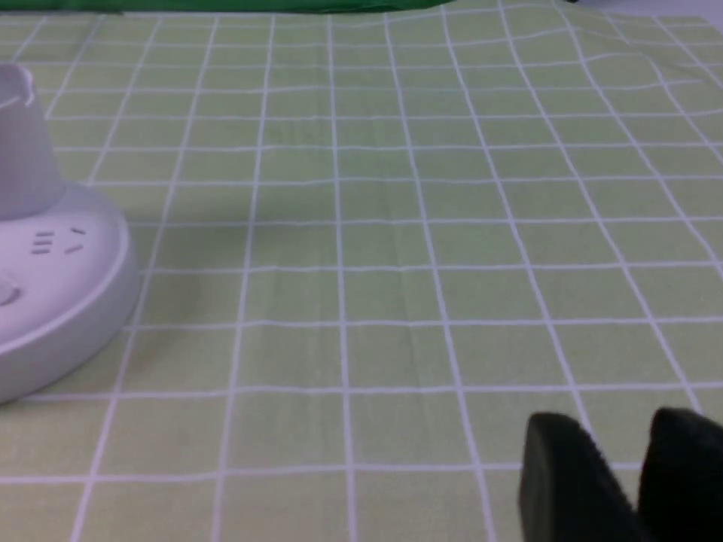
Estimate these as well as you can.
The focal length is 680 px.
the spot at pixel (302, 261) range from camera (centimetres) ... 35
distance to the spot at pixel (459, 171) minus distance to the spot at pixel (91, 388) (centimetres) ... 13
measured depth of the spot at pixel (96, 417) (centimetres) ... 27
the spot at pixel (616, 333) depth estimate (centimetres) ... 31
